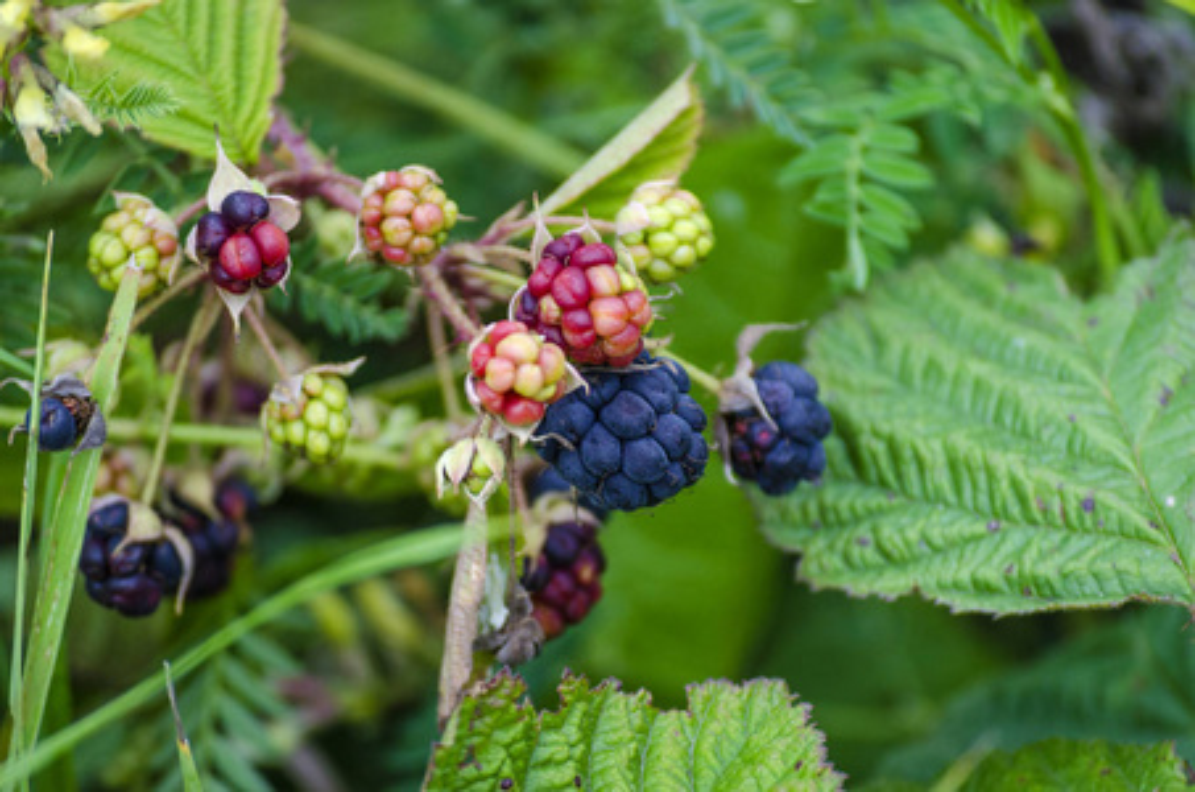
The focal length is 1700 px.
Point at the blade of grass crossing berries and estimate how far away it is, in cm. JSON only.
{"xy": [72, 526], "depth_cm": 18.2}
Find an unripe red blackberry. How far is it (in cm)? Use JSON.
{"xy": [586, 302], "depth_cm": 17.1}
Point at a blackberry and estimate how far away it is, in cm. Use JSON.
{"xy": [629, 436], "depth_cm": 17.4}
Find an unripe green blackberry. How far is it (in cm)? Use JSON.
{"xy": [666, 231], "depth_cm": 18.7}
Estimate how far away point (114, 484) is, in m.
0.20
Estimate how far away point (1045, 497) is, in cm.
20.6
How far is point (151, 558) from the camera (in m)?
0.20
